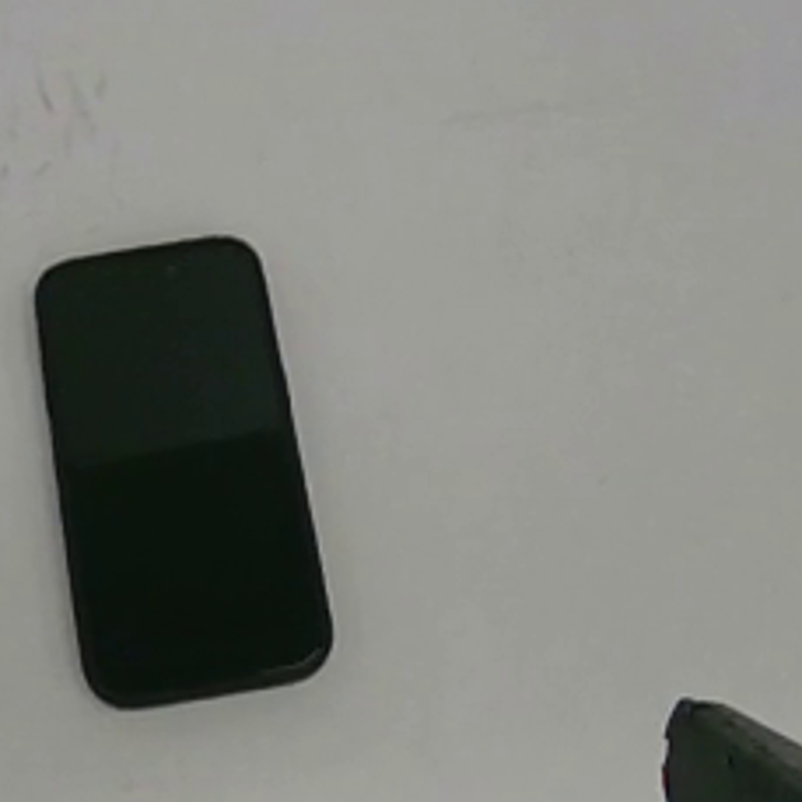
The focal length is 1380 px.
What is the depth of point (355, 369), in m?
0.45
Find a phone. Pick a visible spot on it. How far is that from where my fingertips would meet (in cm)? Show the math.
Where the fingertips would meet: pixel (255, 734), depth ≈ 14.9 cm
Phone: pixel (197, 572), depth ≈ 41.5 cm
Ahead = object depth − fingertip depth = 41.5 − 14.9 = 26.6 cm
Right of the fingertips ≈ -2.0 cm
Down from the fingertips ≈ -1.8 cm
Distance = √(ahead² + right² + down²) = √(26.6² + (-2.0)² + (-1.8)²) = 26.7 cm
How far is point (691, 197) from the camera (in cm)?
46.8
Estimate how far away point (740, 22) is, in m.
0.49
